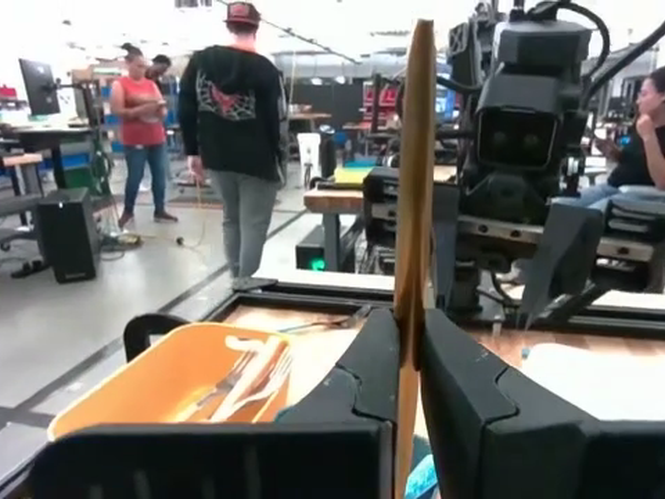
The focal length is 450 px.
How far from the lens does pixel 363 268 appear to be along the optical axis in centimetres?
264.7

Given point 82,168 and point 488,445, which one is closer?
point 488,445

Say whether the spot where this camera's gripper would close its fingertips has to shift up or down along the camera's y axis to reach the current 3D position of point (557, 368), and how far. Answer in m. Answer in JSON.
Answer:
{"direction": "down", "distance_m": 0.102}

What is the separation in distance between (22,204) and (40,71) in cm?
120.9

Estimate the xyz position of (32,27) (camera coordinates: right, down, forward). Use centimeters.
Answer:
(-289.2, -215.6, 458.8)

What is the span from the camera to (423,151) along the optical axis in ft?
0.290

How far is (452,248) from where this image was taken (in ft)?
0.820

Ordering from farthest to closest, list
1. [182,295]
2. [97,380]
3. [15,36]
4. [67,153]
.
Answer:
[15,36] > [67,153] > [182,295] > [97,380]

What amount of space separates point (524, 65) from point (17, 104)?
5.102m

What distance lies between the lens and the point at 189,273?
131.91 inches

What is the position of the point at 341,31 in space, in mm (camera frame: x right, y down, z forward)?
(103, -2285, 4707)

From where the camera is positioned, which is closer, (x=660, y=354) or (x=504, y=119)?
(x=504, y=119)

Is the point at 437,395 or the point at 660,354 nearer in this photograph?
the point at 437,395

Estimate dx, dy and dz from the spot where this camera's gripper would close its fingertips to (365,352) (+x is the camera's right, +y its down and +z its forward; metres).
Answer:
(-0.013, -0.002, -0.028)

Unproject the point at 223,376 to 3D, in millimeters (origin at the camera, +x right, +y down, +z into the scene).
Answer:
(-121, 143, 516)

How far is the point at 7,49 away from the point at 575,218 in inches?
224.39

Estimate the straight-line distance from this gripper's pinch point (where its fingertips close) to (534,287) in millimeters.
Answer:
146

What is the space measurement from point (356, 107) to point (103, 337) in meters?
3.424

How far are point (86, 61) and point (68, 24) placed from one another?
0.352 meters

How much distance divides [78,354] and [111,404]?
2.191 metres

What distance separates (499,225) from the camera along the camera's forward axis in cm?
27.5

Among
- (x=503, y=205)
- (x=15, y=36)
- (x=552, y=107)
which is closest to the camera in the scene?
(x=552, y=107)

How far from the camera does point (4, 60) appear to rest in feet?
14.874

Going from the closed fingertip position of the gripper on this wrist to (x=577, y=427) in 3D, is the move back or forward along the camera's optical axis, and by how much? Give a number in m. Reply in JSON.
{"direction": "back", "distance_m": 0.071}

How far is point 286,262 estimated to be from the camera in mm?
3379

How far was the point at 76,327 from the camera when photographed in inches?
102.12

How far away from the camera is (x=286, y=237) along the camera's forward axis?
3950 millimetres
